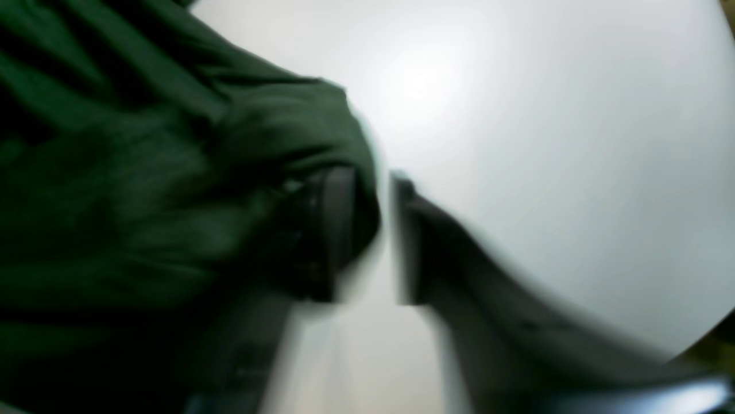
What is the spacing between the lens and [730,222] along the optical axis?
37.6 centimetres

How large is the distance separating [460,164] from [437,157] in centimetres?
2.1

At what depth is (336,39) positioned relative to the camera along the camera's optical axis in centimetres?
22.0

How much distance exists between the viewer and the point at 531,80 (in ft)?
0.93

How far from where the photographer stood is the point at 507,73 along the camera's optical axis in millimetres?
273

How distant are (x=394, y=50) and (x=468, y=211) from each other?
13.5 cm

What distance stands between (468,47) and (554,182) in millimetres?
141

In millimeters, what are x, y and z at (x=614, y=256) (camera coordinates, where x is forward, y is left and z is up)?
(307, -242, -48)

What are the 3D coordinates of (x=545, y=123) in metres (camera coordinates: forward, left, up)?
(0.285, -0.161, 0.076)

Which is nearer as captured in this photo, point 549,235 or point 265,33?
point 265,33

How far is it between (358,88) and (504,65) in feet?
0.46

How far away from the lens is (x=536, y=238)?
273mm

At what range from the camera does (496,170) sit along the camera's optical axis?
262 mm

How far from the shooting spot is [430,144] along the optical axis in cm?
24.1

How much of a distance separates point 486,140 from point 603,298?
0.20 m

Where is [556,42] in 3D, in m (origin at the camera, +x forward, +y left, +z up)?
(0.298, -0.179, 0.157)

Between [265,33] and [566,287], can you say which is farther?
[566,287]

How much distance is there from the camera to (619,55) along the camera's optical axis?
32.6cm

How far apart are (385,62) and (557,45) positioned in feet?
0.61

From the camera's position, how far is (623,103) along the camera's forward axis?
0.32 metres
